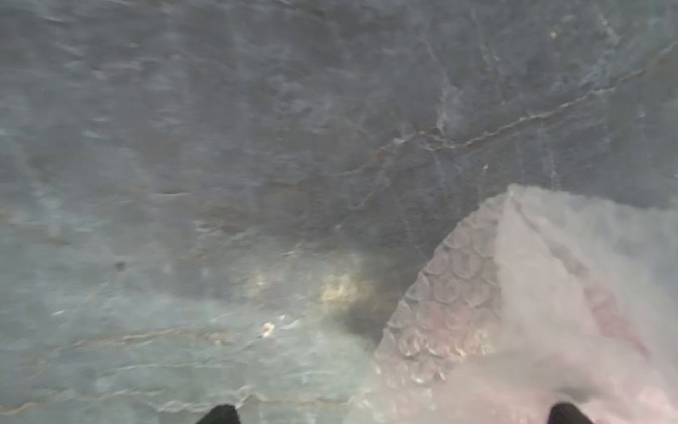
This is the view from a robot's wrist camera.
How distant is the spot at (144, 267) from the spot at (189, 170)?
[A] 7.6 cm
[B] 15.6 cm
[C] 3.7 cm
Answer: C
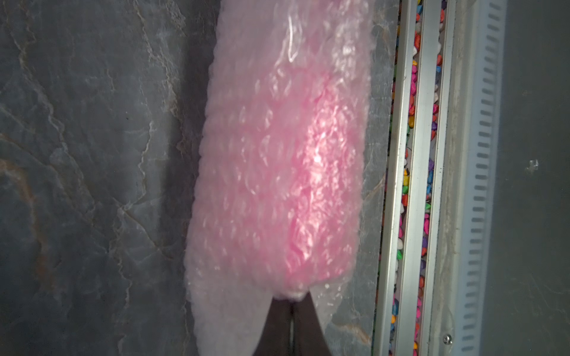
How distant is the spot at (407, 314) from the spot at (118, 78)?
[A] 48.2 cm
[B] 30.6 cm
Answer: B
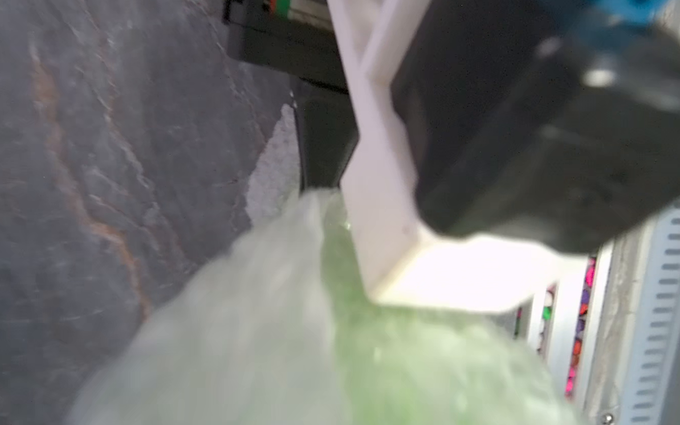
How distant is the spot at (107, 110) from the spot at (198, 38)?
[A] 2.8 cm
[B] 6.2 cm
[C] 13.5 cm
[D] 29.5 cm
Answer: B
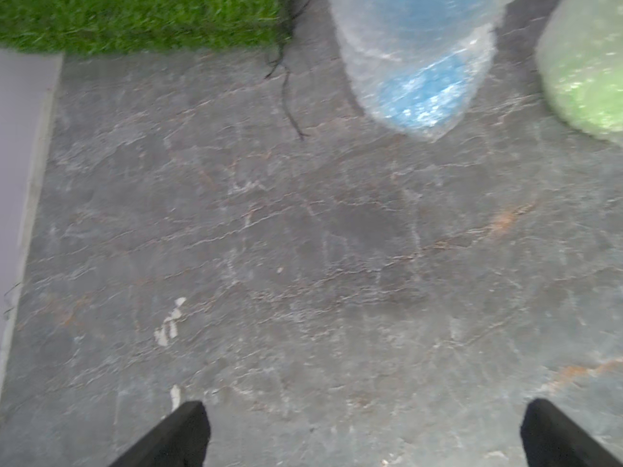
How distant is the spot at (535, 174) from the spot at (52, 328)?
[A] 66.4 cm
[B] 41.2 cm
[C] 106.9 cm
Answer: B
